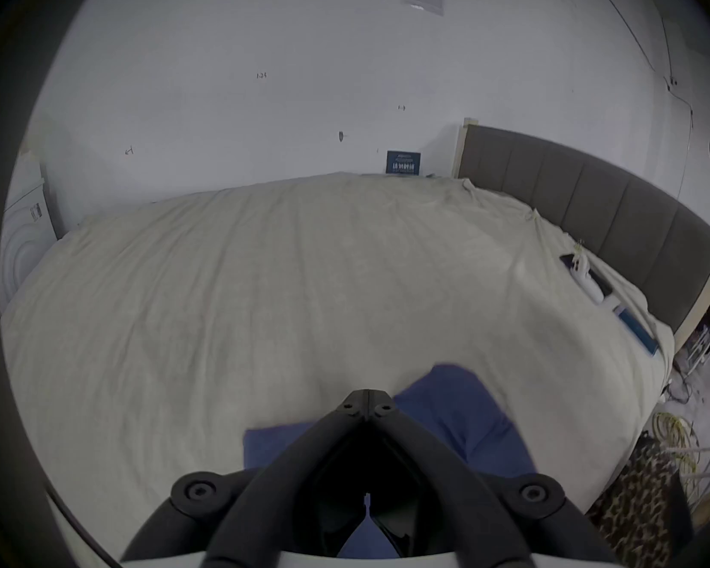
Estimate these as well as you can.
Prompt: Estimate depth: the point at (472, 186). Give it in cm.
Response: approx. 84.9 cm

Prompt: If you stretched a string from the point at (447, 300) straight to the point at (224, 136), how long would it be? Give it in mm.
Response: approx. 1027 mm

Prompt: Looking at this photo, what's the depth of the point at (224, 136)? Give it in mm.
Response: approx. 789 mm

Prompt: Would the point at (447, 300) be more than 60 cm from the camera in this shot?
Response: no

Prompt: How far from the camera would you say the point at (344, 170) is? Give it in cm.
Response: approx. 101.9 cm

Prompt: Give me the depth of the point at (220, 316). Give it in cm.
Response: approx. 29.6 cm

